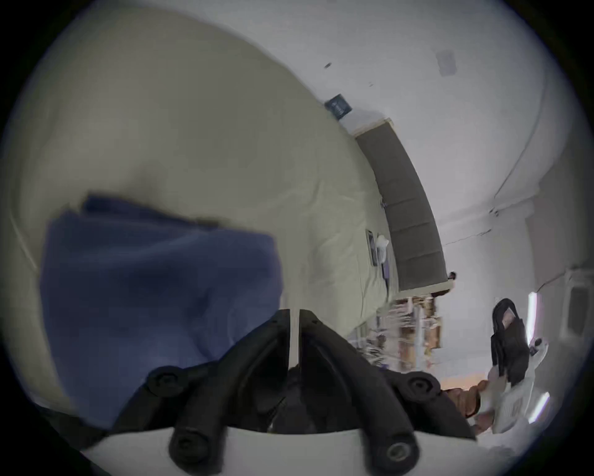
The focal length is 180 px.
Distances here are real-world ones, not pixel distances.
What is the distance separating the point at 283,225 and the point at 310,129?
381mm

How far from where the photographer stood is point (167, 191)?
13.9 centimetres

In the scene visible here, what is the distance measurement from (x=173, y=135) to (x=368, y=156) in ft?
3.822

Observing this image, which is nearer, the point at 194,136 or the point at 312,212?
the point at 194,136

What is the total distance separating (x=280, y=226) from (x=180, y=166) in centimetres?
16.5

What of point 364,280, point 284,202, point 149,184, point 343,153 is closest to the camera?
point 149,184

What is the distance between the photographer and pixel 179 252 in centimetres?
13.7

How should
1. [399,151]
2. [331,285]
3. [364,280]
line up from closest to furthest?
[331,285]
[364,280]
[399,151]

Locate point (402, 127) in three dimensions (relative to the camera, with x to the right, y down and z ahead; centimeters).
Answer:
(88.1, -93.1, 110.3)

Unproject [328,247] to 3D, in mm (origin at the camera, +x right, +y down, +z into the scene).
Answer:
(67, 19, 374)

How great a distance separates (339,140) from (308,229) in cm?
62.0

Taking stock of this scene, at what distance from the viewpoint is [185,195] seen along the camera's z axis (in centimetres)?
15.5

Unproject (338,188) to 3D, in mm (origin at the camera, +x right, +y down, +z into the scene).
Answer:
(124, -151, 504)

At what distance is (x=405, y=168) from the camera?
34.75 inches

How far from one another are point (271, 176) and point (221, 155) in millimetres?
93

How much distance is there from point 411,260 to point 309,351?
945 millimetres

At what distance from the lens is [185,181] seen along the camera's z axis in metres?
0.157

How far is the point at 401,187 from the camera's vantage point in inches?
34.89

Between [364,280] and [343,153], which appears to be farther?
[343,153]

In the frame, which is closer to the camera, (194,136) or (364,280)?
(194,136)

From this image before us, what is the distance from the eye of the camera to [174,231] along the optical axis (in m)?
0.138

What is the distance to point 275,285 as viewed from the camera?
0.221 metres

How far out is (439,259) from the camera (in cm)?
72.2
